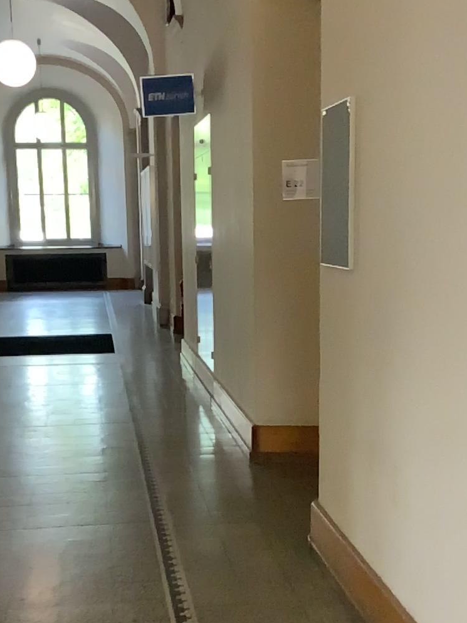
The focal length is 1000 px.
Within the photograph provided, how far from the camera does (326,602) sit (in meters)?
3.70

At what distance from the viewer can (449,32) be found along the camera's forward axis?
104 inches

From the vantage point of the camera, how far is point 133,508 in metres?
4.90

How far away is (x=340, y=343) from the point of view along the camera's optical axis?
3839 mm

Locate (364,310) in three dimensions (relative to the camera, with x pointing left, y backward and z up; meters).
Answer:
(-0.46, -3.51, 0.00)

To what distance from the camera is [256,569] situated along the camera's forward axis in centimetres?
404

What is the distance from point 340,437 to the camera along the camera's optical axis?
3857 mm

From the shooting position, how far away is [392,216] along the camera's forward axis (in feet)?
10.4

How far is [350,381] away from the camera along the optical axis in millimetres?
3727

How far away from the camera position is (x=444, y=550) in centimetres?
276
